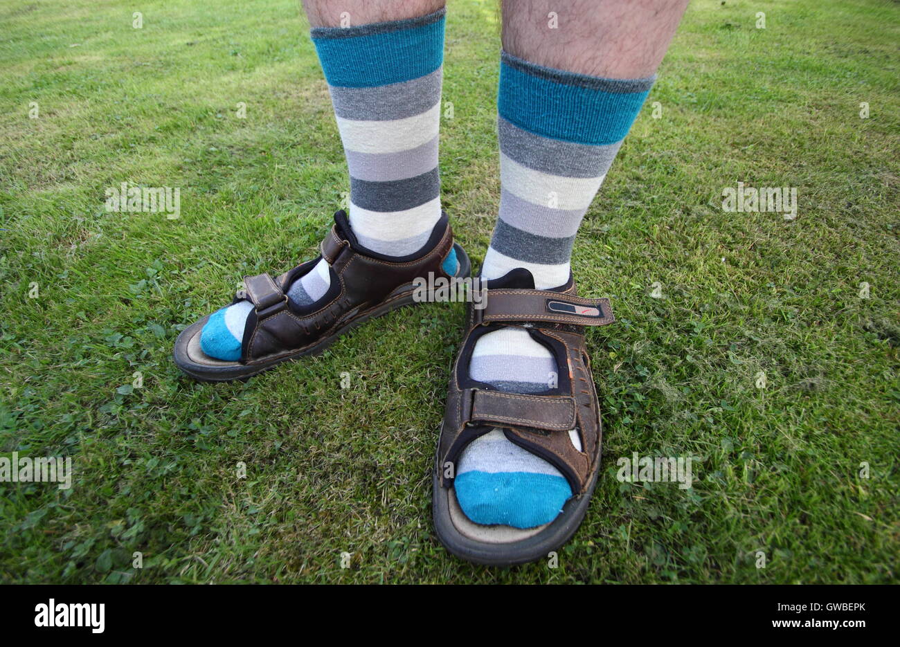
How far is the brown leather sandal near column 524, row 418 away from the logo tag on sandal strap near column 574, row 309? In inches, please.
4.0

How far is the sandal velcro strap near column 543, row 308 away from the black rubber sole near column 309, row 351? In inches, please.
8.6

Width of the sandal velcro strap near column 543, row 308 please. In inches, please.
1.0

